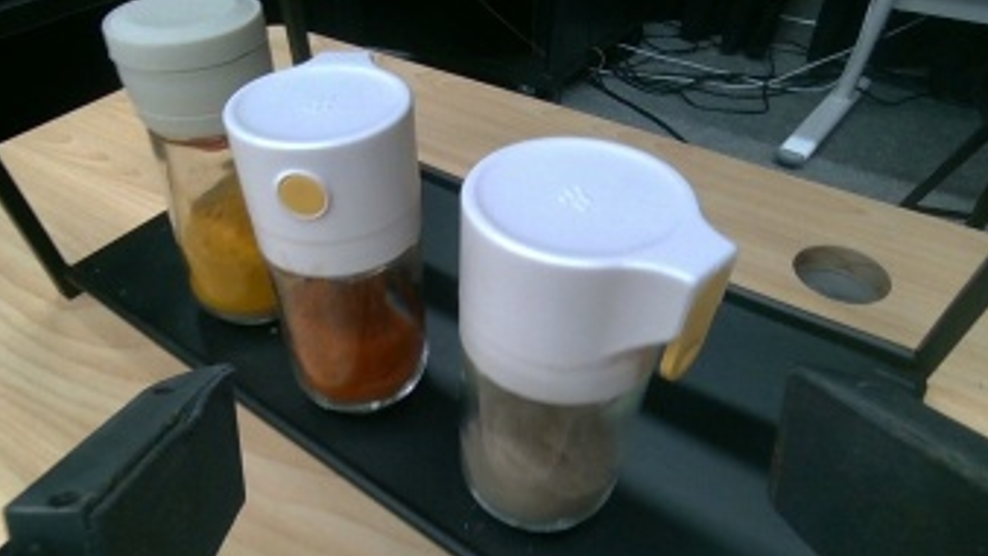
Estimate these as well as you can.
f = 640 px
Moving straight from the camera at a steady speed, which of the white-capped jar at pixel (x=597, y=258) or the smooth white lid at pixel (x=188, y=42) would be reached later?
the smooth white lid
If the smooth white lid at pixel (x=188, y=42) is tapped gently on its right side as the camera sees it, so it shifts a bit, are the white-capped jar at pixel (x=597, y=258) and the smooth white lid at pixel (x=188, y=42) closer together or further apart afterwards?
further apart
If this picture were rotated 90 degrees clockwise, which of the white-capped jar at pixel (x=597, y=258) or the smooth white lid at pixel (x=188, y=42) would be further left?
the white-capped jar
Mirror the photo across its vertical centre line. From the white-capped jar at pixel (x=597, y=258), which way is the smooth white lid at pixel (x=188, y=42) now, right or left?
right
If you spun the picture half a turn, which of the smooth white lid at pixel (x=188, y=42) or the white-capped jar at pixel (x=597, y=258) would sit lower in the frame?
the smooth white lid
